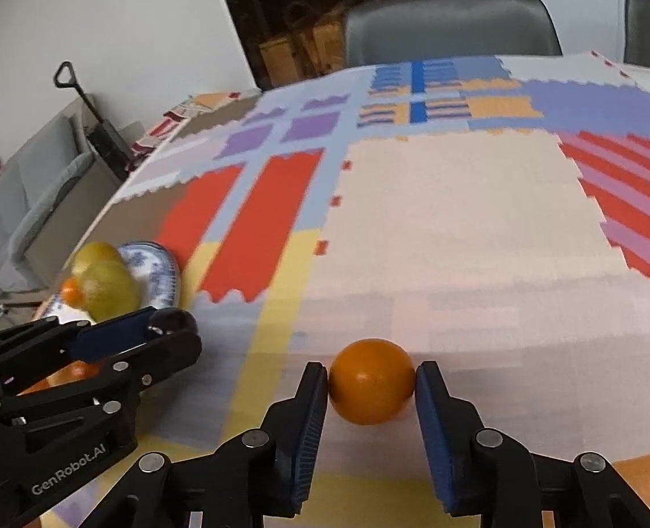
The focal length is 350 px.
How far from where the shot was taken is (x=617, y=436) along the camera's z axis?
99 millimetres

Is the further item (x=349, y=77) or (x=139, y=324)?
(x=349, y=77)

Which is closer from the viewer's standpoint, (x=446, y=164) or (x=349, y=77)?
(x=446, y=164)

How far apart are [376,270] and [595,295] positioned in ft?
0.417

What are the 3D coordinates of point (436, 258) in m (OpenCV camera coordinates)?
(0.064, -0.003, 0.199)

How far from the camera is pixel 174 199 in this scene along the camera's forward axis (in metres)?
0.365

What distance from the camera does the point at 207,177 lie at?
374 millimetres

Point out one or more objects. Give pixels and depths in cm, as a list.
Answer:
- plate [153,266]: 26.7 cm
- orange [372,381]: 10.9 cm

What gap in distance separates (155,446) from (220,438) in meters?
0.047

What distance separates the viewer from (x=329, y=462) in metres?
0.139

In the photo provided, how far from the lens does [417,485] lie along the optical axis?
121 mm

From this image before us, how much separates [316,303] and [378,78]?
38.7cm

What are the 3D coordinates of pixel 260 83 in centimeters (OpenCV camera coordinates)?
(-25.5, -66.2, 117.2)

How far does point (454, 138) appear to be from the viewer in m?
0.286

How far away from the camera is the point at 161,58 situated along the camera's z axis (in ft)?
4.583

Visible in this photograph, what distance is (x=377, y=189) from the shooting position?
0.262 metres

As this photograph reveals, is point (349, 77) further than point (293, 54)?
No
